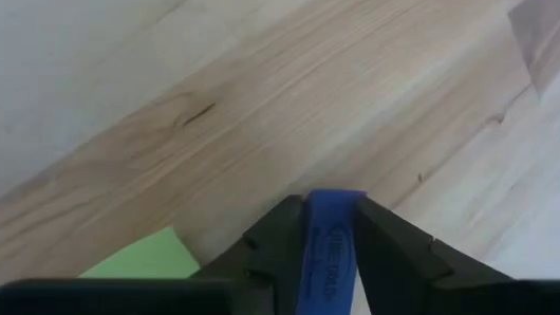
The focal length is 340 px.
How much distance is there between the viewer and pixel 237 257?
0.216 feet

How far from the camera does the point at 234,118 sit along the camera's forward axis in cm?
7.7

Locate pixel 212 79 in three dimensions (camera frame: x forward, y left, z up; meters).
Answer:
(0.075, 0.014, 0.017)

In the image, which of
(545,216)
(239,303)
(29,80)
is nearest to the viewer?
(239,303)

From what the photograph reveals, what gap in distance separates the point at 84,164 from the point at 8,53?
24mm

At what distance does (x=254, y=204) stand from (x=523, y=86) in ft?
0.294

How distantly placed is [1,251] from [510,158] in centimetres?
13.3

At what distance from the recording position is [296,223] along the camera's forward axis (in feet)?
0.271

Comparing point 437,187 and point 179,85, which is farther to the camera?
point 437,187

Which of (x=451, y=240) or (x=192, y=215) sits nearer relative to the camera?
(x=192, y=215)

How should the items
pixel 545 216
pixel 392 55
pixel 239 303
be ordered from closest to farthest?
pixel 239 303, pixel 392 55, pixel 545 216

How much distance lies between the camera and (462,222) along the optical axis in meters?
0.102

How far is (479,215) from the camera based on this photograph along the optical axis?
0.340 feet

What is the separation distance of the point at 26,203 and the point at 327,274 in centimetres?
7.2

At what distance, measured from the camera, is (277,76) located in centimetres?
7.8

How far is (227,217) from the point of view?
81mm

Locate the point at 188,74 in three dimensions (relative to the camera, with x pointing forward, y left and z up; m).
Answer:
(0.073, 0.019, 0.018)

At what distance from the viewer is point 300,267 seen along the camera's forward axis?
3.58 inches

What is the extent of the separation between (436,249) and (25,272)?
82 millimetres

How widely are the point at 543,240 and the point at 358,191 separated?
0.255 ft

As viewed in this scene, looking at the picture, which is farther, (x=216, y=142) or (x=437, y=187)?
(x=437, y=187)

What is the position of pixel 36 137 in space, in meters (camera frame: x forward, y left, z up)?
(0.067, 0.047, 0.004)

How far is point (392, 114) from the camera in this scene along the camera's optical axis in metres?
0.089
